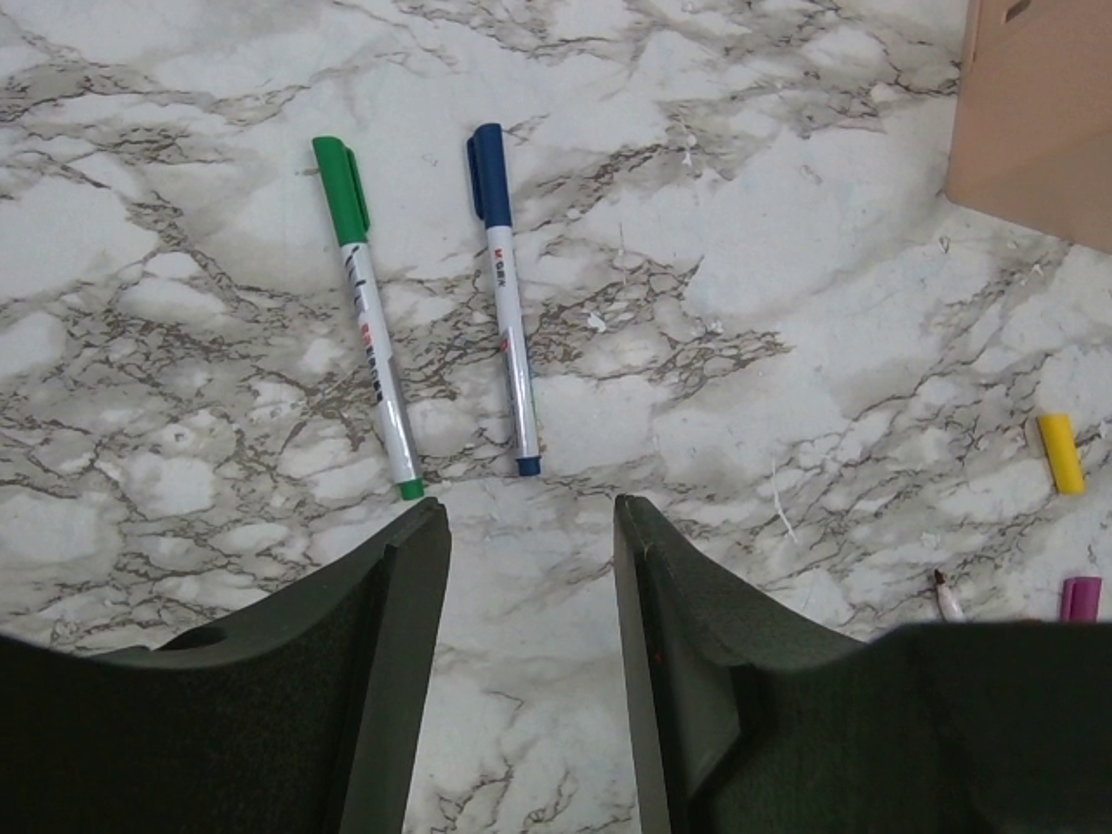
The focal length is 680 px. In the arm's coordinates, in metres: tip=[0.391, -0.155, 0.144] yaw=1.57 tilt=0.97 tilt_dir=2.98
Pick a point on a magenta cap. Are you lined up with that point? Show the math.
Magenta cap: at (1083, 589)
Where the gripper would land if lowered vertically: (468, 497)
Offset right in the image ≈ 0.302 m
Offset up in the image ≈ -0.050 m
Image right, in the arm's axes = (cos(yaw), sin(yaw)) = (cos(1.57), sin(1.57)) = (0.001, 1.000)
Image up, in the arm's axes = (-sin(yaw), cos(yaw)) = (-1.000, 0.001)
Move = offset right × image right + offset up × image up = 0.302 × (0.001, 1.000) + (-0.050) × (-1.000, 0.001) = (0.050, 0.302) m
New position = tip + move = (0.391, -0.155) + (0.050, 0.302) = (0.441, 0.147) m
Length of the move = √(0.050² + 0.302²) = 0.306 m
Lined up (within 0.02 m)? 0.306 ≥ 0.02, so no
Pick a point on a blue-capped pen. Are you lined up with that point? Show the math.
Blue-capped pen: at (483, 146)
Where the gripper would land if lowered vertically: (468, 497)
Offset right in the image ≈ 0.004 m
Offset up in the image ≈ 0.139 m
Image right, in the arm's axes = (cos(yaw), sin(yaw)) = (cos(1.57), sin(1.57)) = (0.001, 1.000)
Image up, in the arm's axes = (-sin(yaw), cos(yaw)) = (-1.000, 0.001)
Move = offset right × image right + offset up × image up = 0.004 × (0.001, 1.000) + 0.139 × (-1.000, 0.001) = (-0.139, 0.004) m
New position = tip + move = (0.391, -0.155) + (-0.139, 0.004) = (0.252, -0.151) m
Length of the move = √((-0.139)² + 0.004²) = 0.139 m
Lined up (within 0.02 m)? 0.139 ≥ 0.02, so no
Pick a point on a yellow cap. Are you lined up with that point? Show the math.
Yellow cap: at (1055, 430)
Where the gripper would land if lowered vertically: (468, 497)
Offset right in the image ≈ 0.287 m
Offset up in the image ≈ 0.029 m
Image right, in the arm's axes = (cos(yaw), sin(yaw)) = (cos(1.57), sin(1.57)) = (0.001, 1.000)
Image up, in the arm's axes = (-sin(yaw), cos(yaw)) = (-1.000, 0.001)
Move = offset right × image right + offset up × image up = 0.287 × (0.001, 1.000) + 0.029 × (-1.000, 0.001) = (-0.029, 0.287) m
New position = tip + move = (0.391, -0.155) + (-0.029, 0.287) = (0.362, 0.132) m
Length of the move = √((-0.029)² + 0.287²) = 0.288 m
Lined up (within 0.02 m)? 0.288 ≥ 0.02, so no
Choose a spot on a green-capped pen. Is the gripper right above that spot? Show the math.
Green-capped pen: at (334, 157)
Where the gripper would land if lowered vertically: (468, 497)
Offset right in the image ≈ -0.052 m
Offset up in the image ≈ 0.128 m
Image right, in the arm's axes = (cos(yaw), sin(yaw)) = (cos(1.57), sin(1.57)) = (0.001, 1.000)
Image up, in the arm's axes = (-sin(yaw), cos(yaw)) = (-1.000, 0.001)
Move = offset right × image right + offset up × image up = -0.052 × (0.001, 1.000) + 0.128 × (-1.000, 0.001) = (-0.128, -0.052) m
New position = tip + move = (0.391, -0.155) + (-0.128, -0.052) = (0.263, -0.207) m
Length of the move = √((-0.128)² + (-0.052)²) = 0.138 m
Lined up (within 0.02 m)? 0.138 ≥ 0.02, so no
